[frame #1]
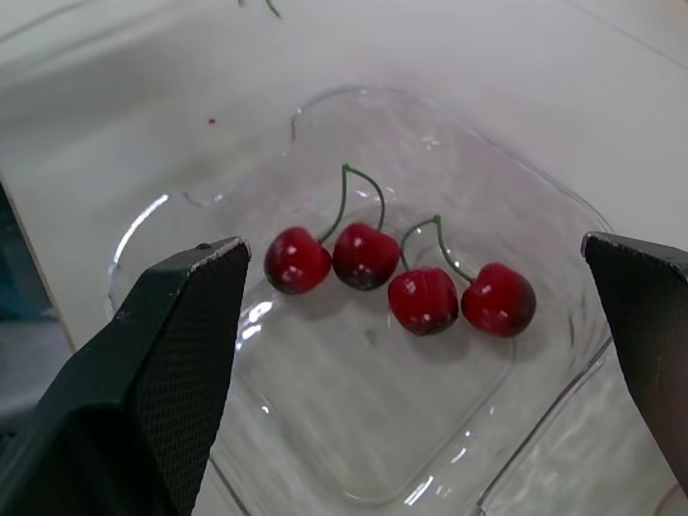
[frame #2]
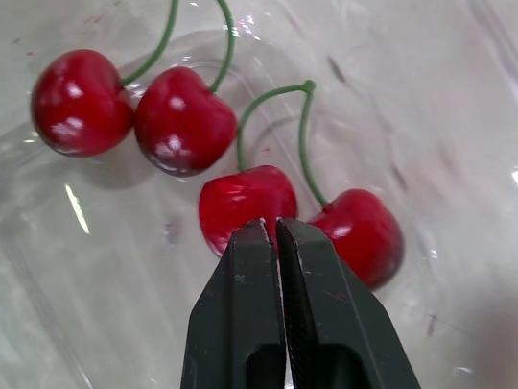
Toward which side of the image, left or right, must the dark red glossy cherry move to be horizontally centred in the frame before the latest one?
left

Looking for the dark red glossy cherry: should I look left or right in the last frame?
left

